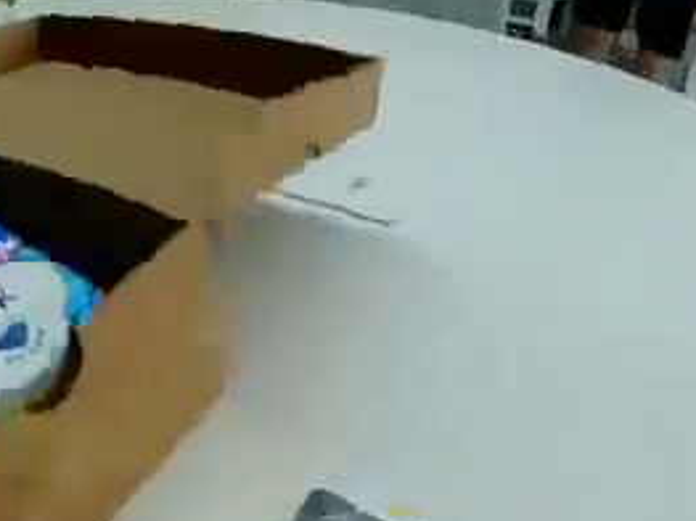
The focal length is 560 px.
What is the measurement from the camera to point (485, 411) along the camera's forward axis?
25.9 centimetres

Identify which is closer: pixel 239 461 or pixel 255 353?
pixel 239 461

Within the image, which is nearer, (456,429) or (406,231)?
(456,429)

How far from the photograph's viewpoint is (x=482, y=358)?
286 millimetres

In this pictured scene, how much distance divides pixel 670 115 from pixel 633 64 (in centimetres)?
126.4

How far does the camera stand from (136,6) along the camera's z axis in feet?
2.976

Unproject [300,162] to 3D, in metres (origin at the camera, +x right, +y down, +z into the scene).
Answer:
(-0.021, -0.044, 0.248)

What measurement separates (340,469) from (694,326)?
0.261 metres

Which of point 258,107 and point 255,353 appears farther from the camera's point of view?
point 258,107

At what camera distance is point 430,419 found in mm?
253

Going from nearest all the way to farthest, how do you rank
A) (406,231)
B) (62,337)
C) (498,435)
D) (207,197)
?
(62,337) < (207,197) < (498,435) < (406,231)

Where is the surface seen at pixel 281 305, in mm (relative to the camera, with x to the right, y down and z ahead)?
(-36, 25, 305)

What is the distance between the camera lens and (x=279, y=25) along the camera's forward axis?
0.783m

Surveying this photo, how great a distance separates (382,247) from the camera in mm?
354

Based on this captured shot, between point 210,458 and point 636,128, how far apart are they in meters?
0.597

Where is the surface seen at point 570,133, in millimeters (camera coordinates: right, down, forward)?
(234, -134, 543)

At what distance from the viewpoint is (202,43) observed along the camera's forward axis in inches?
13.34

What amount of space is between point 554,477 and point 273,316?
167 millimetres

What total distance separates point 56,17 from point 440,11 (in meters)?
0.711

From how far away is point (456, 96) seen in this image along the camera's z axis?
1.919 ft

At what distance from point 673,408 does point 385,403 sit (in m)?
0.168

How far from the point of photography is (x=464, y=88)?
2.004 ft

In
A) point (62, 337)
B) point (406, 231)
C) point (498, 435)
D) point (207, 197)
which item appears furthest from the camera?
point (406, 231)
